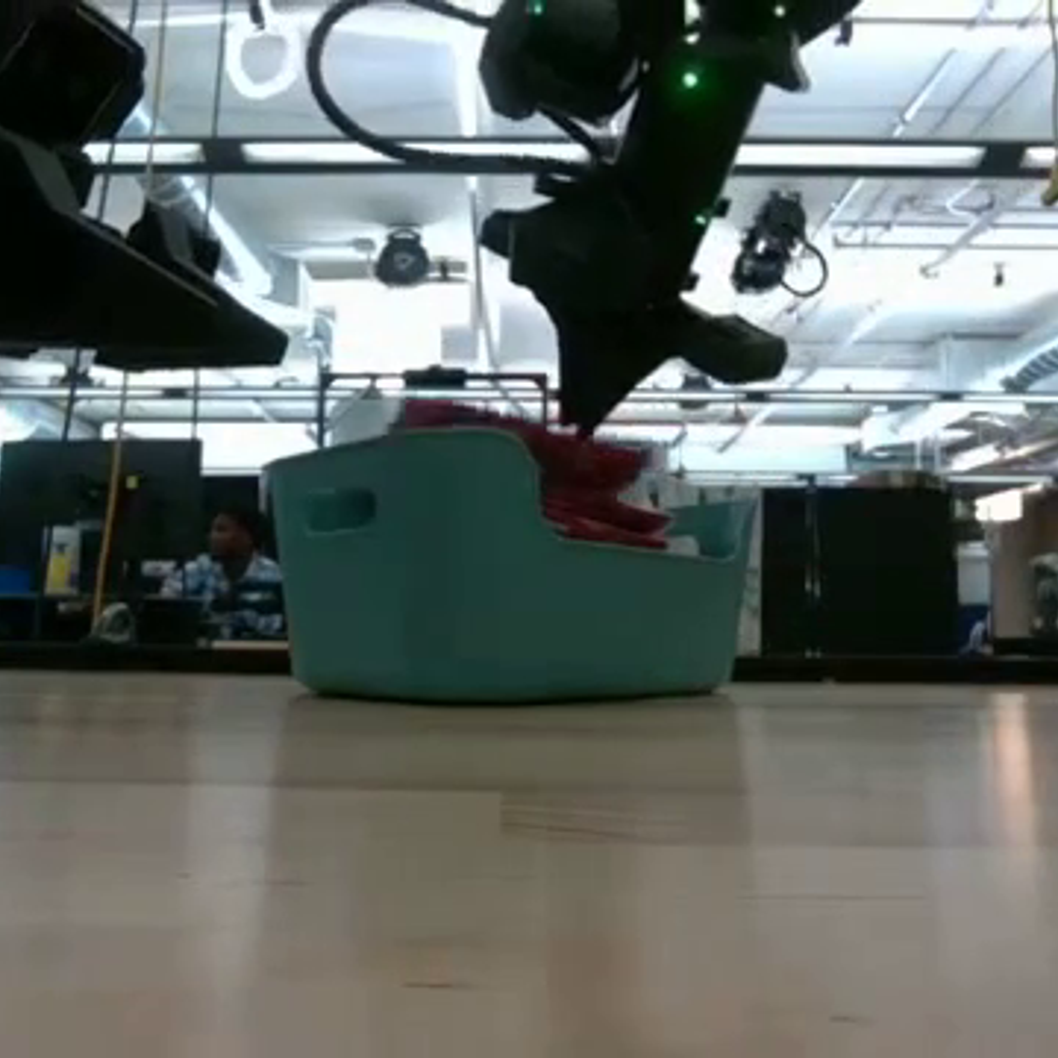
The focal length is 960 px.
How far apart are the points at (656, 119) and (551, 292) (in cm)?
9.6
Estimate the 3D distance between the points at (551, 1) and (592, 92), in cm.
4.5
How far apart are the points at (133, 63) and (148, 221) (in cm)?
5.2
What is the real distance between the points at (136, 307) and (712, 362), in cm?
27.5
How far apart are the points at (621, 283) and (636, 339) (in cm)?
6.3
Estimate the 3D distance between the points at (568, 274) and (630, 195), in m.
0.06
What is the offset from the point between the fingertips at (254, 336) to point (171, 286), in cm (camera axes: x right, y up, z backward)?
-1.7, 1.0, 2.2
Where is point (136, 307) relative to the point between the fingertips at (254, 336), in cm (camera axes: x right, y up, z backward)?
-2.7, 0.4, 2.2
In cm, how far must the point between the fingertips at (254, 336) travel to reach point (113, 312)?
4.0
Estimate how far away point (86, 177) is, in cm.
33.1
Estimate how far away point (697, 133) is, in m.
0.45
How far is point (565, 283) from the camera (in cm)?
44.4
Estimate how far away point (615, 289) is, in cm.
43.4
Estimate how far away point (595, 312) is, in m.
0.53
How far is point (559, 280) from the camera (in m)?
0.44
